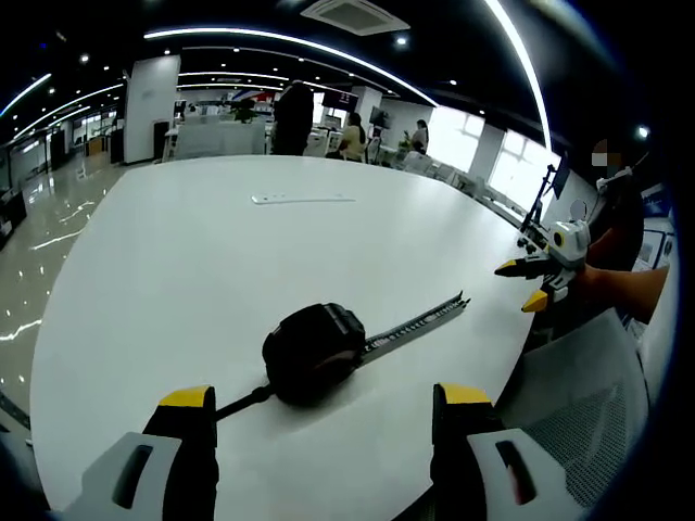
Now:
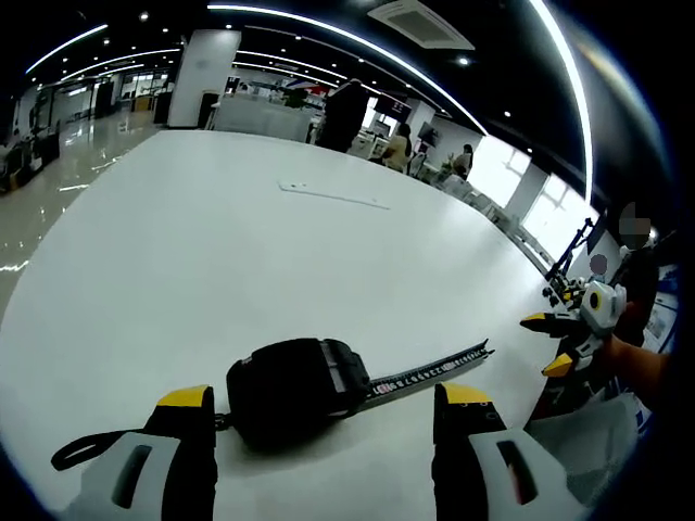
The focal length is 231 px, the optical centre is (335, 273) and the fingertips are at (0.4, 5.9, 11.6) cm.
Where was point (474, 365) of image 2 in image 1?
[454, 314]
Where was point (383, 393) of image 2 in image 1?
[379, 346]
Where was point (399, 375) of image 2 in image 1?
[389, 331]
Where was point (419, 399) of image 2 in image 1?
[409, 350]
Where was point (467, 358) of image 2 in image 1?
[446, 309]
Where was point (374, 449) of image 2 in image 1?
[377, 398]
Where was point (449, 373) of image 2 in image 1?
[431, 324]
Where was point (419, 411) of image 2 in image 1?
[410, 362]
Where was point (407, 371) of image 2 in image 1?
[396, 327]
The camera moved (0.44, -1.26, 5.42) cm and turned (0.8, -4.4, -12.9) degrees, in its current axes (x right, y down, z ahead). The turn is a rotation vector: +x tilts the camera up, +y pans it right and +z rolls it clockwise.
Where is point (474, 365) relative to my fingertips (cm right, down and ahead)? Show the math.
In image 1: (454, 314)
Lens distortion: too large to triangulate
Depth by eye ≈ 26.3 cm
Right of the camera ≈ 19.4 cm
Down from the camera ≈ 12.8 cm
From the fingertips = (right, down, depth) - fingertips = (19.4, 12.8, 26.3) - (0.4, 5.9, 11.6) = (19.0, 6.9, 14.7) cm
Would the fingertips close on that exact spot? no
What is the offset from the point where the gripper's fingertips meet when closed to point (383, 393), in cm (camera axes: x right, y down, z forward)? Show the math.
In image 1: (379, 346)
Lens distortion: too large to triangulate
Depth by eye ≈ 18.5 cm
Right of the camera ≈ 4.3 cm
Down from the camera ≈ 10.8 cm
From the fingertips = (right, down, depth) - fingertips = (4.3, 10.8, 18.5) - (0.4, 5.9, 11.6) = (3.9, 4.9, 6.9) cm
Would the fingertips close on that exact spot? no
